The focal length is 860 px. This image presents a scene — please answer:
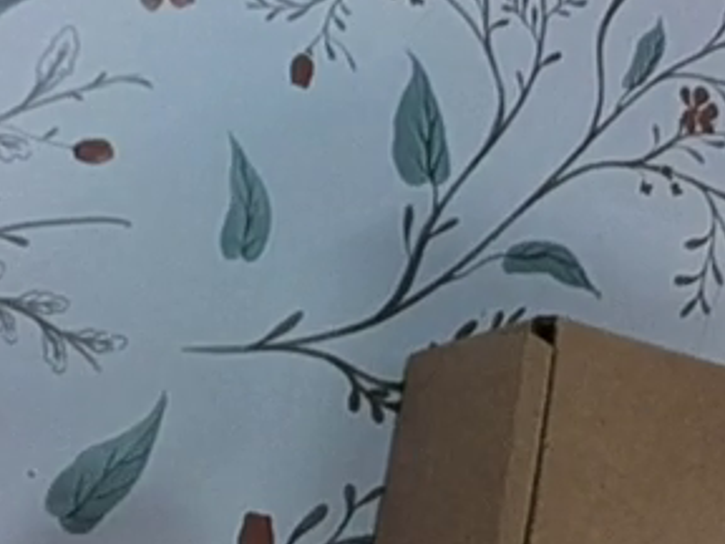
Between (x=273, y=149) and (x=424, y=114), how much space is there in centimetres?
3.8

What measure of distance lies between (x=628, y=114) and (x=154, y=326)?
13.3 centimetres

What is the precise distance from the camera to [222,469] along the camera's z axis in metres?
0.165

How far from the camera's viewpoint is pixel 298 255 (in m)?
0.179

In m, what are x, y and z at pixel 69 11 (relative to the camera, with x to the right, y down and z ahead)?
(-0.063, -0.056, 0.171)

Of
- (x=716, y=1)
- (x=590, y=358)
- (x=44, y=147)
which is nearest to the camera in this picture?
(x=590, y=358)

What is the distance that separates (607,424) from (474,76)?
0.099m

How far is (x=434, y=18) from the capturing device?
0.201m

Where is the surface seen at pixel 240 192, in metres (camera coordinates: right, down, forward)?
(-0.025, -0.017, 0.177)

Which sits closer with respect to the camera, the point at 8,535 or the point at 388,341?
the point at 8,535

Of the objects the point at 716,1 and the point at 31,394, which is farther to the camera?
the point at 716,1

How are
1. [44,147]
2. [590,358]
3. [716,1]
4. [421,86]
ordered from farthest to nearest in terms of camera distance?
[716,1] > [421,86] > [44,147] > [590,358]

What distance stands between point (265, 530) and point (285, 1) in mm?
116

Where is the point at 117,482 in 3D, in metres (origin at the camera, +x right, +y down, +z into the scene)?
(-0.047, 0.041, 0.158)

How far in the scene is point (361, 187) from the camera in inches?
7.34

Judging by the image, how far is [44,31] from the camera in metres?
0.168

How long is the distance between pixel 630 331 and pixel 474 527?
8.9 cm

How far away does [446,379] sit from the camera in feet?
0.523

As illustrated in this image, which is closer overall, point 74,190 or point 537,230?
point 74,190

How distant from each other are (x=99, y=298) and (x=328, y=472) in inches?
2.28

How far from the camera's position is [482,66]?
20.3cm

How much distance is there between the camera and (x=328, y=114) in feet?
0.613

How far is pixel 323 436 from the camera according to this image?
17.4 centimetres
